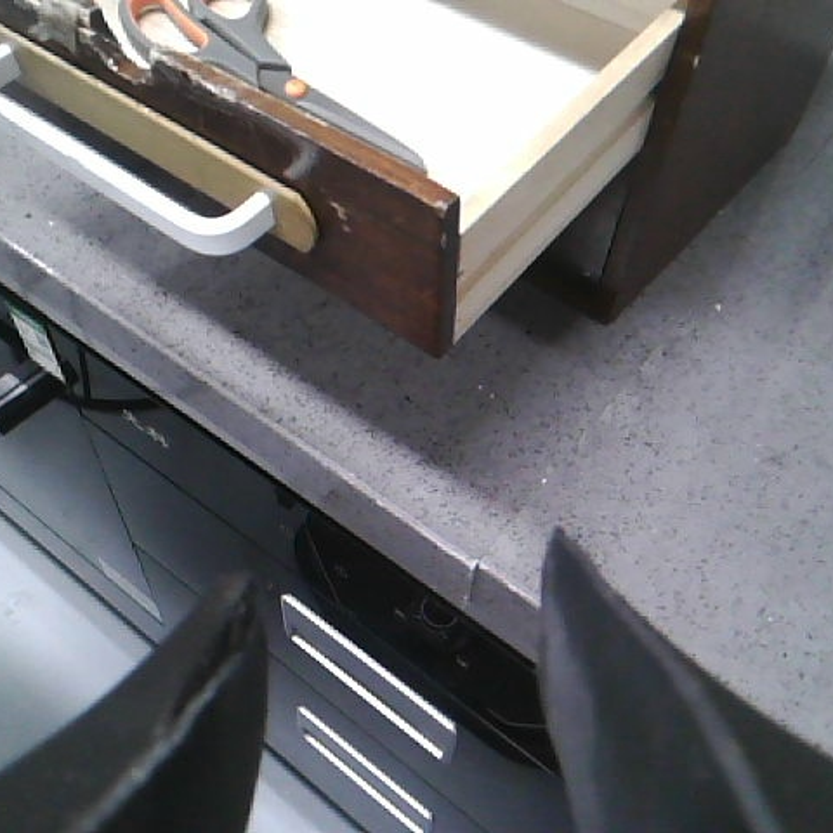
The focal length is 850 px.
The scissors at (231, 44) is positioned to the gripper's left.
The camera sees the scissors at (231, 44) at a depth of four hundred twenty-seven millimetres.
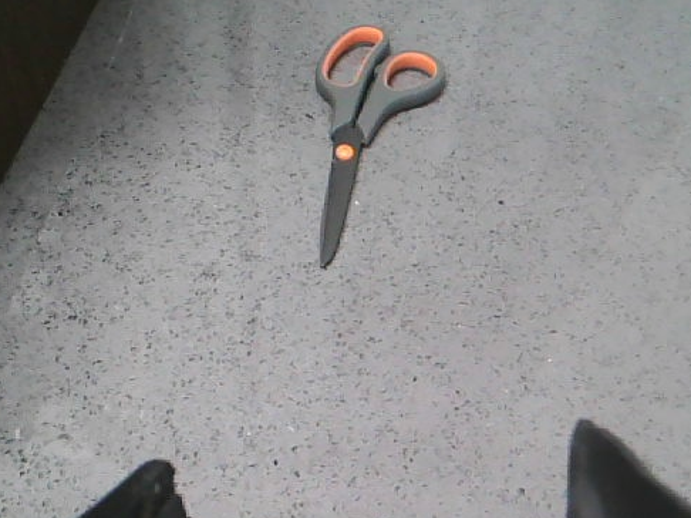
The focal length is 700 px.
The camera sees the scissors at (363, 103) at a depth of four hundred twenty-eight millimetres.
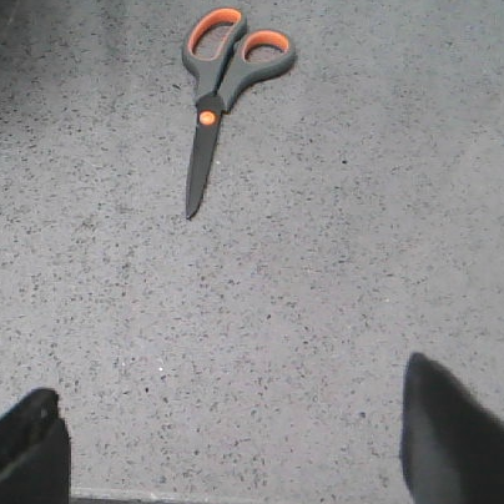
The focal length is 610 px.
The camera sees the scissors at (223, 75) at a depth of four hundred twenty-nine millimetres.
